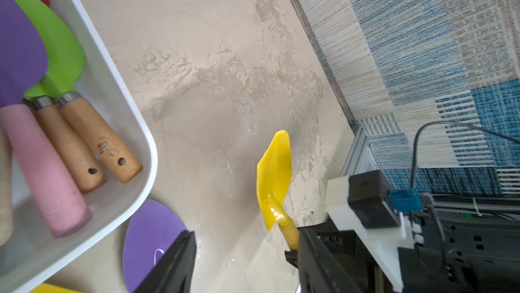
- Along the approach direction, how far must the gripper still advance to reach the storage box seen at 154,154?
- About 8.5 centimetres.
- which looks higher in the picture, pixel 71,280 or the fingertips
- In the picture, the fingertips appear higher than pixel 71,280.
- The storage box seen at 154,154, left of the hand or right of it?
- Pretty sure it's left.
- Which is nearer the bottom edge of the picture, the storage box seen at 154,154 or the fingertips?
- The fingertips are closer to the bottom edge than the storage box seen at 154,154.
